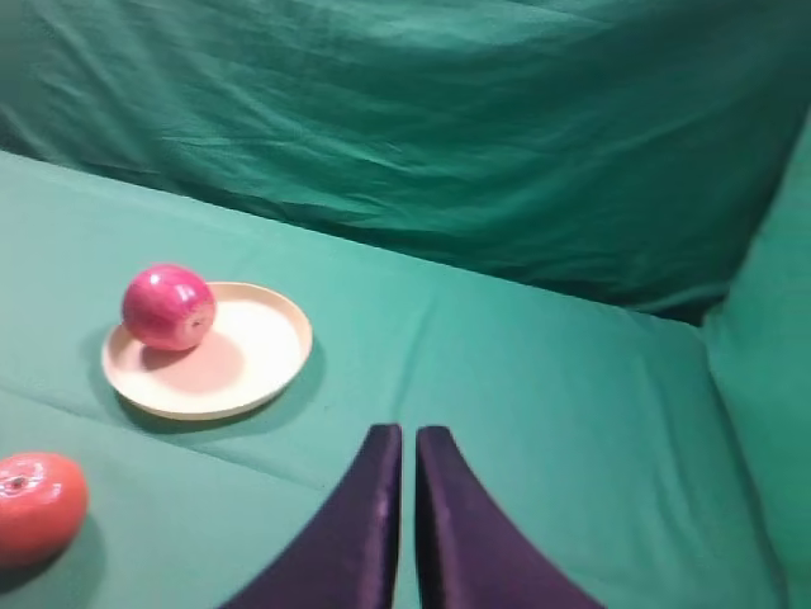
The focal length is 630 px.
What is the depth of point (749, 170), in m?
0.664
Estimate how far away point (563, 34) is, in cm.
64.3
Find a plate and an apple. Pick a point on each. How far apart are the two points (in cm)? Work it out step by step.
Plate: pixel (254, 367), depth ~ 59.7 cm
Apple: pixel (169, 306), depth ~ 56.0 cm
Gap across the image ~ 8.8 cm
Depth gap = 59.7 - 56.0 = 3.7 cm
Total distance = sqrt(gap across the image**2 + depth gap**2) = sqrt(8.8**2 + 3.7**2) = 9.5 cm
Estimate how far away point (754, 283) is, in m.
0.641
